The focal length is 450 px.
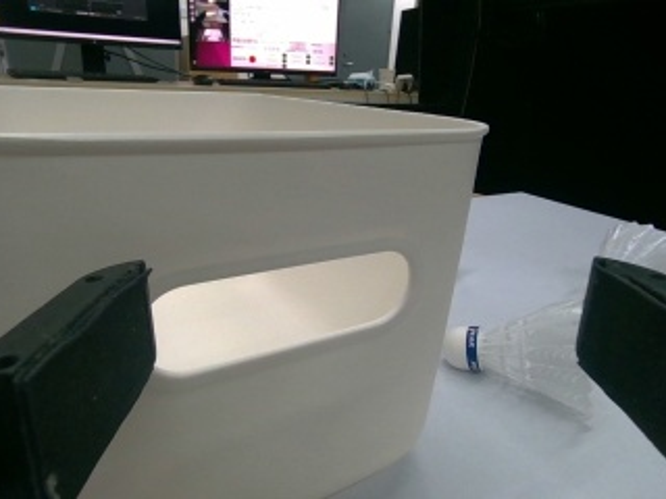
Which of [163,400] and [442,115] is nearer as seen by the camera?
[163,400]

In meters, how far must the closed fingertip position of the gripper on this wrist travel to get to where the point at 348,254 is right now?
0.02

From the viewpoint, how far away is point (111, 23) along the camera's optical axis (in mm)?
1421

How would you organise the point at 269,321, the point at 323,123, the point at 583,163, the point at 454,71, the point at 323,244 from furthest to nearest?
the point at 454,71
the point at 583,163
the point at 269,321
the point at 323,123
the point at 323,244

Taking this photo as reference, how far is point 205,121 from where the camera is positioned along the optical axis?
0.34 m

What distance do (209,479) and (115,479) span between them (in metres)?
0.03

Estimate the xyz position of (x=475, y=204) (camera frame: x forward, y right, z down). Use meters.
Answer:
(0.664, 0.207, -0.065)

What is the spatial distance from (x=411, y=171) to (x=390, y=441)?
11.3 cm

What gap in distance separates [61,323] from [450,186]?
0.12 metres

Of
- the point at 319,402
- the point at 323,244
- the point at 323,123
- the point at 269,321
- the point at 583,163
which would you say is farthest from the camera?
the point at 583,163

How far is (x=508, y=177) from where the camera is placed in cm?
151.6

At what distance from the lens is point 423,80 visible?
60.70 inches

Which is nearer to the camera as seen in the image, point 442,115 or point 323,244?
point 323,244

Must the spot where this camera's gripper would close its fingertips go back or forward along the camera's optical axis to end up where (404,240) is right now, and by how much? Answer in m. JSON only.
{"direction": "forward", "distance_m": 0.031}

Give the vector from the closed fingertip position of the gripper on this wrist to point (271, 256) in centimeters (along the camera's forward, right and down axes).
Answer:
(0.6, -2.2, -0.6)

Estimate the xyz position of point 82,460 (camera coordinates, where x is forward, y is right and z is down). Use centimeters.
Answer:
(6.4, -3.6, 3.1)

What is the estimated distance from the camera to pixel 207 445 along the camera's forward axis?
13.2cm

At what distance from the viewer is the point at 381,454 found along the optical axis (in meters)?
0.18

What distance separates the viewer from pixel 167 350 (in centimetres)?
26.3

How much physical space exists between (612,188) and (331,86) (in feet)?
3.48

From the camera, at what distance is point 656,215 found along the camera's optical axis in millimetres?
1087

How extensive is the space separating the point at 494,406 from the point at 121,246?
217 millimetres

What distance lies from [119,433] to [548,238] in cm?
52.1

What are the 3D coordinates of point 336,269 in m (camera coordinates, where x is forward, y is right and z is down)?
(0.276, 0.002, 0.012)

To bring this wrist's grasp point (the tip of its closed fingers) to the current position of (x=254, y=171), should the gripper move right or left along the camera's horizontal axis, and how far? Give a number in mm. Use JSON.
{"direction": "left", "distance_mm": 24}

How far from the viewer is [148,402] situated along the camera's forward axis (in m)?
0.12

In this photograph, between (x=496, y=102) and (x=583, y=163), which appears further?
(x=496, y=102)
